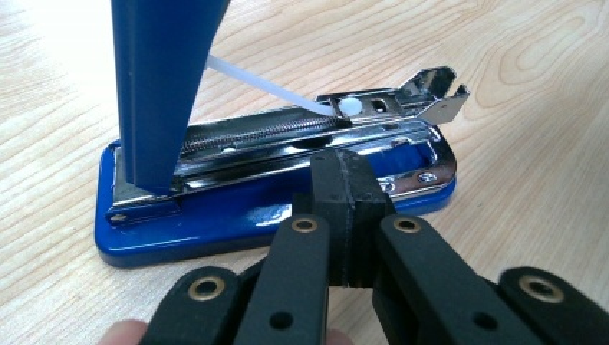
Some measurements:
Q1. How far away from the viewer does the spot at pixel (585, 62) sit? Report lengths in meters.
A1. 0.197 meters

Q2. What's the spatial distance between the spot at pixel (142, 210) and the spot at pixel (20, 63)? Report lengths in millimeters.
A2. 119 millimeters

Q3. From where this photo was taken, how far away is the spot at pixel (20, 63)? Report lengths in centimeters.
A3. 15.0 centimeters

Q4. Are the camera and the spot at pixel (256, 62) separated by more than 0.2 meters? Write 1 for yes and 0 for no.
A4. 0

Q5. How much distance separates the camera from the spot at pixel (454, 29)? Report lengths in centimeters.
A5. 20.6 centimeters

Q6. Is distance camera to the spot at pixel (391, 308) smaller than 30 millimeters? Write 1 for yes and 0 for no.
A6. 0

